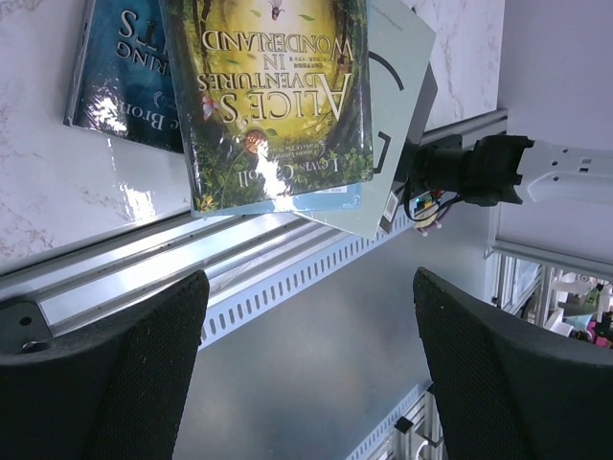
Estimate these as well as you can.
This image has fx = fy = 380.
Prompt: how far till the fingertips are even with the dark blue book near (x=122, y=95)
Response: About 0.151 m.

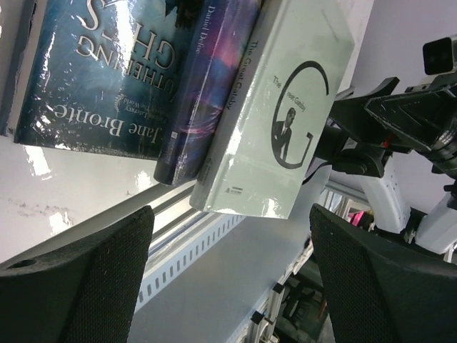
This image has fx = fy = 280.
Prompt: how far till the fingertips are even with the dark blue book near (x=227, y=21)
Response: About 0.098 m.

